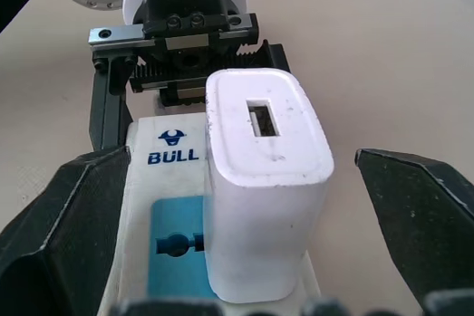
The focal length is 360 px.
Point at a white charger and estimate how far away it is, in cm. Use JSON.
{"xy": [269, 152], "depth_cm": 8.3}
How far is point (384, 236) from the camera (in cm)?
9.0
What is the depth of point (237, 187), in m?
0.078
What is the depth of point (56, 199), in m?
0.066
